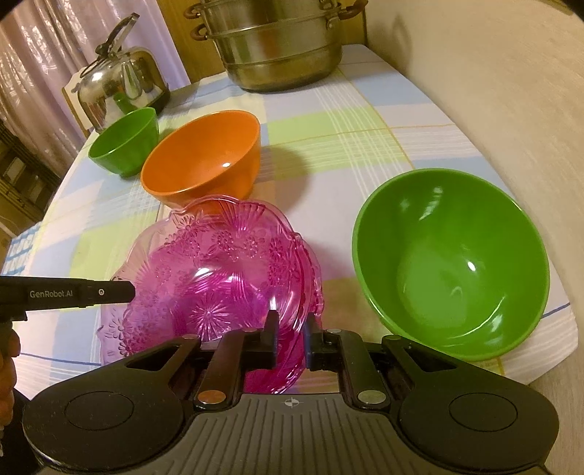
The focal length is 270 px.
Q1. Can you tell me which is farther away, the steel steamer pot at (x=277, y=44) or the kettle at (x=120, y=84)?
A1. The kettle

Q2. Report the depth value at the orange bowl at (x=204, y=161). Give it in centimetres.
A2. 34.4 centimetres

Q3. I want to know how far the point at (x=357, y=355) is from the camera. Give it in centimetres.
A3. 7.6 centimetres

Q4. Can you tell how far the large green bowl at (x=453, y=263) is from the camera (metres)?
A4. 0.213 metres

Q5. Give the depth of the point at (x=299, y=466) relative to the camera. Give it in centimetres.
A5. 3.7 centimetres

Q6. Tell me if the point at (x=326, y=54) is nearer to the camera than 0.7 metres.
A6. Yep

